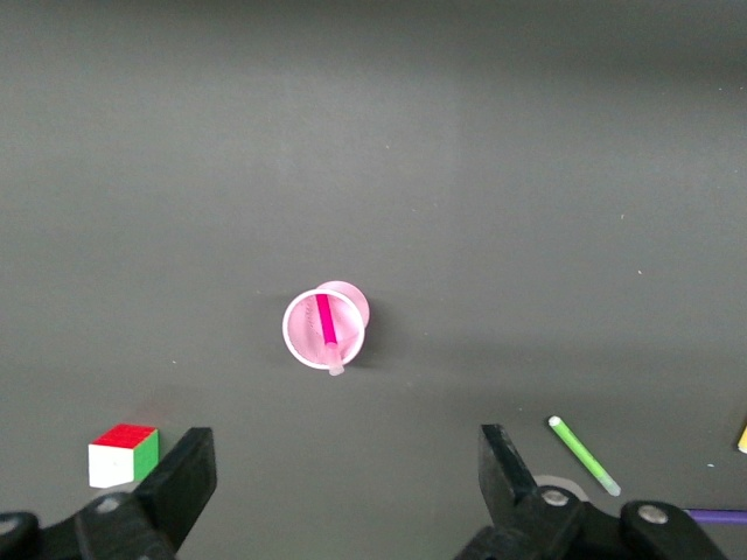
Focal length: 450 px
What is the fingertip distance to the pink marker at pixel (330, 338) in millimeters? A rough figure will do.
355

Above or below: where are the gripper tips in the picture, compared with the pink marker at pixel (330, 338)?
below

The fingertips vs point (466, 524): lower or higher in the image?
higher

